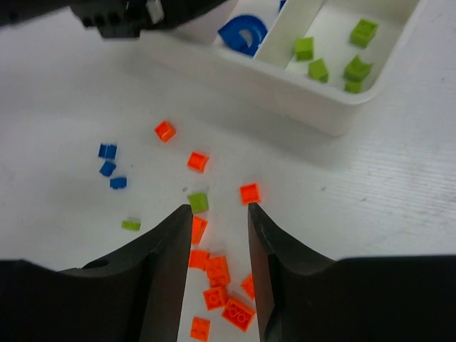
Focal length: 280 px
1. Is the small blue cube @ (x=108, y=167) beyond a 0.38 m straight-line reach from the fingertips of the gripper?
No
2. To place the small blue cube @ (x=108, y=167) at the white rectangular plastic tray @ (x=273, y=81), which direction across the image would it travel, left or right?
right
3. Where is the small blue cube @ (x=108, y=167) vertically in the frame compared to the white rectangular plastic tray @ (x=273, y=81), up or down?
down
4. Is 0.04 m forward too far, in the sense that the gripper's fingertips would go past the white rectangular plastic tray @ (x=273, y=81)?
No
